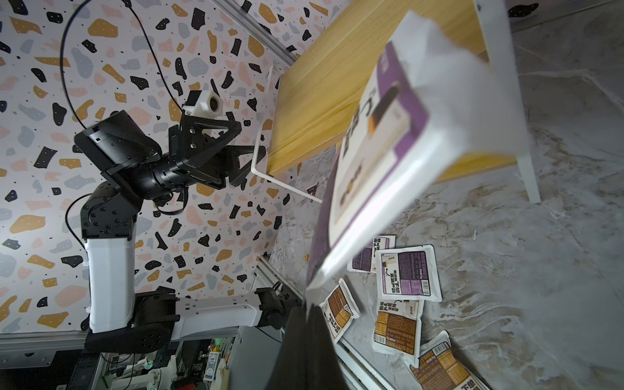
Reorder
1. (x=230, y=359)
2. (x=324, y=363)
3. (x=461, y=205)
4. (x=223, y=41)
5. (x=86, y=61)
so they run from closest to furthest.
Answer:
(x=324, y=363) → (x=461, y=205) → (x=86, y=61) → (x=223, y=41) → (x=230, y=359)

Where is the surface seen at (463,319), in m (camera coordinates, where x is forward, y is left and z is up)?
(0.372, -0.266, -0.201)

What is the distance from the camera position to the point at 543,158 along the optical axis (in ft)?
1.164

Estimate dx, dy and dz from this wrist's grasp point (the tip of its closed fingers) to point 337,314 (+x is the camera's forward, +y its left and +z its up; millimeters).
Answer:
(437, -72, -223)

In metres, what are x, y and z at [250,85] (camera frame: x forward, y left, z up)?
(0.793, 0.206, 0.364)

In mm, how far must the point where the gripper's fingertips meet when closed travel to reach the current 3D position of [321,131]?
190

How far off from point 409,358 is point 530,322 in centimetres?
18.7

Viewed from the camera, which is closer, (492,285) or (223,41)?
(492,285)

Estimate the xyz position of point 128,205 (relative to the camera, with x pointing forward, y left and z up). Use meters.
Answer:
(0.335, 0.274, -0.017)

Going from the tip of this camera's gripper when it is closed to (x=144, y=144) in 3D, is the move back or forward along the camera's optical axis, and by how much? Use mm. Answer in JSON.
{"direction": "forward", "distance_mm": 224}

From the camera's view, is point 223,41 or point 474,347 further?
point 223,41

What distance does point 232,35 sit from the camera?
72.9cm

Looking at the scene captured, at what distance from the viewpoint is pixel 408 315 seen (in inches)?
16.63

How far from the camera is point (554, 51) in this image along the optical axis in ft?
1.261

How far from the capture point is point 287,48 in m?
0.808

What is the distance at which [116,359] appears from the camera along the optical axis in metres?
0.821

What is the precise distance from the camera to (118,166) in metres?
0.308

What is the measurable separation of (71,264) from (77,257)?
2.1cm

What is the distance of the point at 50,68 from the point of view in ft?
1.744

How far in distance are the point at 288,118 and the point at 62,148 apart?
25.63 inches

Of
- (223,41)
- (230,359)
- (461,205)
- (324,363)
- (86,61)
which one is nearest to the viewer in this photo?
(324,363)

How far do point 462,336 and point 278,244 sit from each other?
2.018 ft

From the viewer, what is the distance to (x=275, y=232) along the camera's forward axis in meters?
0.949

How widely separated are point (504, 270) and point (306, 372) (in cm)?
43.4

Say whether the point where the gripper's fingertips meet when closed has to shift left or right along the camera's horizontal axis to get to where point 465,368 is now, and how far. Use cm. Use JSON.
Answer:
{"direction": "right", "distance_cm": 24.6}

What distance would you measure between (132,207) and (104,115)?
1.454ft

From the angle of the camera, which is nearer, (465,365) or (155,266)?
(465,365)
